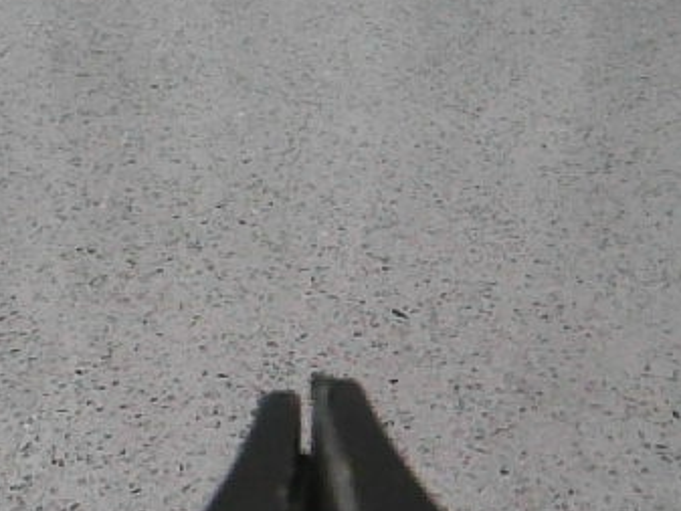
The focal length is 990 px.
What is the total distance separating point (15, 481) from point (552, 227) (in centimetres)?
23.4

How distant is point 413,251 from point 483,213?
0.138ft

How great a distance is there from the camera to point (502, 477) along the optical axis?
12.72 inches

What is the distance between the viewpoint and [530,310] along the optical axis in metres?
0.381

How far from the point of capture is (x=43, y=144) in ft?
1.441

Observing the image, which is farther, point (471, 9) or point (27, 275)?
point (471, 9)

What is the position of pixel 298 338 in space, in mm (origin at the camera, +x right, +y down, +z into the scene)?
(-15, 30, 361)

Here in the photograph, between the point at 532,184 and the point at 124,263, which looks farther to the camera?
the point at 532,184

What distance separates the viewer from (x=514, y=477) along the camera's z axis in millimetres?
323

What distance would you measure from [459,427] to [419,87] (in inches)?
8.39

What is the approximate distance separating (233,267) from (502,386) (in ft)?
0.364

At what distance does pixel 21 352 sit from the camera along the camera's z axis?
1.136 ft

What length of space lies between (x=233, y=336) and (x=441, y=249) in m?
0.096

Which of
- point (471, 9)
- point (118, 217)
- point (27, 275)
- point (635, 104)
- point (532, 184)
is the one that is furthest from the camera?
point (471, 9)

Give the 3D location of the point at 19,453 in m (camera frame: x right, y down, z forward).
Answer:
(-0.101, 0.062, 0.315)

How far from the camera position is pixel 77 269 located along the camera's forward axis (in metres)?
0.379

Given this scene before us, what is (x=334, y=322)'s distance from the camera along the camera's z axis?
369 mm

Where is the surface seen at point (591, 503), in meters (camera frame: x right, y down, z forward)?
(0.077, 0.076, 0.319)

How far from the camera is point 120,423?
1.072 feet

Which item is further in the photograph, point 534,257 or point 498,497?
point 534,257

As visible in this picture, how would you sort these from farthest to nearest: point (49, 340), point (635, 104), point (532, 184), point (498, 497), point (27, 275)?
point (635, 104) → point (532, 184) → point (27, 275) → point (49, 340) → point (498, 497)

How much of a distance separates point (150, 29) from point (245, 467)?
0.462 m

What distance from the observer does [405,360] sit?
1.171ft
